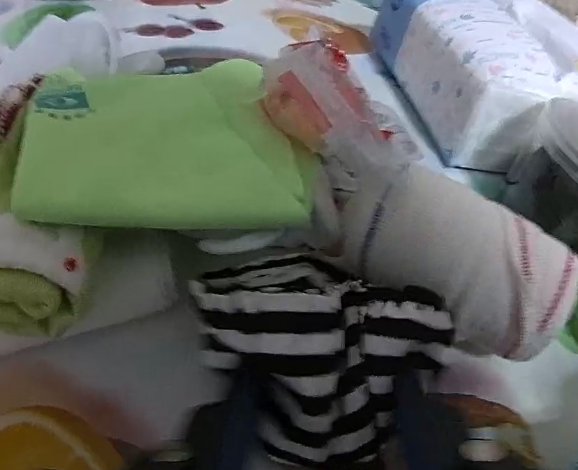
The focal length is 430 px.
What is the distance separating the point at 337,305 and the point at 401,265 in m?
0.032

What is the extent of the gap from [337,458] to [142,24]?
0.988 ft

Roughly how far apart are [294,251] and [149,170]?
0.162 ft

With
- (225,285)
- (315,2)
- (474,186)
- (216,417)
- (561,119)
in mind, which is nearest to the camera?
(216,417)

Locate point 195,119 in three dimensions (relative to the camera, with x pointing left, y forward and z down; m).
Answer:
(0.029, 0.127, -0.035)

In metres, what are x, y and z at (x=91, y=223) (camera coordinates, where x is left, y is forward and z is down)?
(0.048, 0.097, -0.003)

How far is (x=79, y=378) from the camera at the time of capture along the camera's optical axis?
0.388 feet

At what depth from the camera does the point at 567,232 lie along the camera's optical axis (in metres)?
0.160

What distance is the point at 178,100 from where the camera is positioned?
0.432ft

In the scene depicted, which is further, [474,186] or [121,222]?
[474,186]

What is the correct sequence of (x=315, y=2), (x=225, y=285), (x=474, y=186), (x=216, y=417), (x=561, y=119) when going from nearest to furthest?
(x=216, y=417)
(x=225, y=285)
(x=561, y=119)
(x=474, y=186)
(x=315, y=2)

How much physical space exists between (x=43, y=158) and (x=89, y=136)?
17 mm

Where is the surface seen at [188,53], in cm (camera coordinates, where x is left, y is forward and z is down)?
(6.5, 25.2, -11.5)

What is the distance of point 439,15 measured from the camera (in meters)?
0.207

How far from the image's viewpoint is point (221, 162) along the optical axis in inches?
4.65

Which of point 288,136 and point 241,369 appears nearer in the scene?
point 241,369

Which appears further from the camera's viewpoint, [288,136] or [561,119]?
[561,119]

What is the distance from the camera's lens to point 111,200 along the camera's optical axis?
9.9 cm

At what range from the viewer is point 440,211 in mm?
121

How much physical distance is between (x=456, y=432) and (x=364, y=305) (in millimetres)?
40

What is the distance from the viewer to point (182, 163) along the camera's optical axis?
0.376ft

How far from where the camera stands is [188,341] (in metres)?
0.133

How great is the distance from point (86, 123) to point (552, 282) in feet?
0.478
